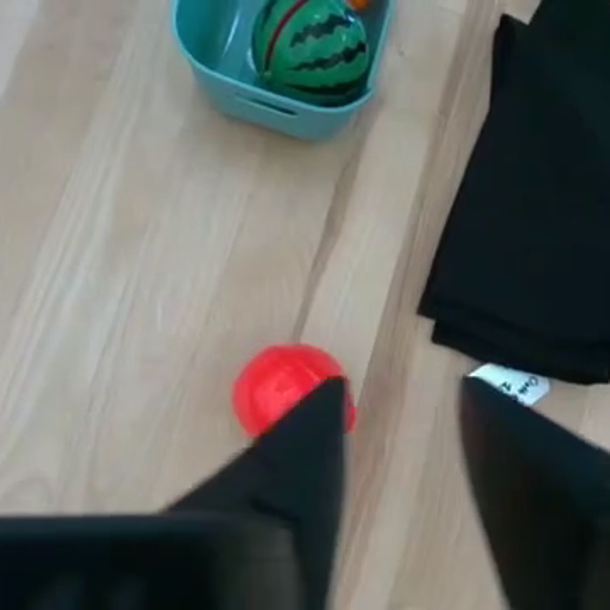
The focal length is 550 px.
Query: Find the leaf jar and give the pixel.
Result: No leaf jar in view, so I can't say.
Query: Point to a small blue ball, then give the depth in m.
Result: I don't see any small blue ball in this image.
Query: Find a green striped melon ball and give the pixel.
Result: (312, 48)
